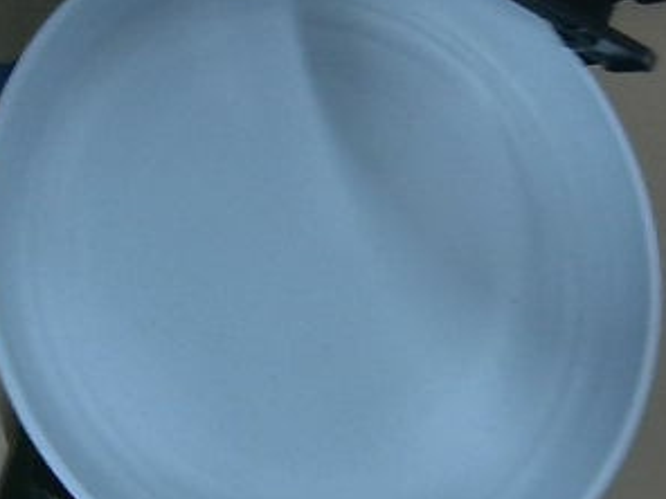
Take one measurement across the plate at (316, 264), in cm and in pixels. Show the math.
Real span: about 19.9 cm
Edges: (4, 93), (624, 453)
Span in pixels = sqrt((624 - 4)^2 + (453 - 93)^2) = 717 px
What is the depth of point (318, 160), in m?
0.32
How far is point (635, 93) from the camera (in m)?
0.37
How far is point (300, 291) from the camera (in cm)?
32.3
